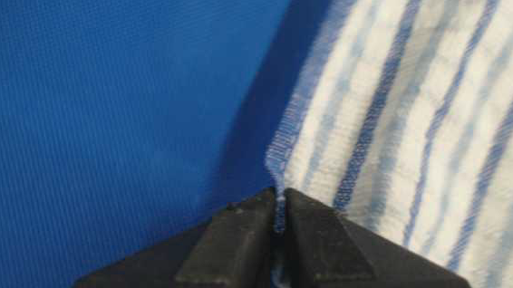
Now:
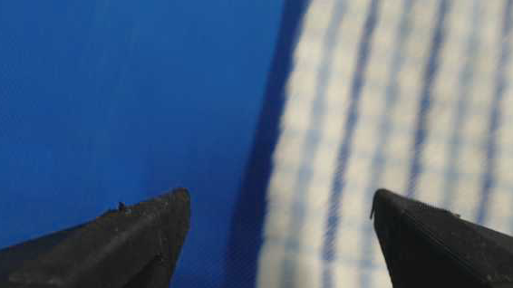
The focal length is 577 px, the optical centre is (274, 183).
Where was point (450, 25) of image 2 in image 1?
out of view
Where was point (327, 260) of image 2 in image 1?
out of view
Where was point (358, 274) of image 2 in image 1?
out of view
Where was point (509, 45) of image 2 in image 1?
out of view
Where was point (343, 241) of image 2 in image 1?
out of view
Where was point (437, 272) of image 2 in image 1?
on the gripper
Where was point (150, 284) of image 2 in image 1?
on the gripper
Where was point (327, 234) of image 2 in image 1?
out of view
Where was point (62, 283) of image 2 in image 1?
on the gripper
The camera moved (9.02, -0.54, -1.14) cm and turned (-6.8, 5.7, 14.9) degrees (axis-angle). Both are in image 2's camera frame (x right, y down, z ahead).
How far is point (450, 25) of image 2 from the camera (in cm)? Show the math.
Match in image 1: out of view, so can't triangulate
Estimated depth ≈ 21.6 cm
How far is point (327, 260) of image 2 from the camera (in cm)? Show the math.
Match in image 1: out of view, so can't triangulate
Estimated depth ≈ 20.0 cm
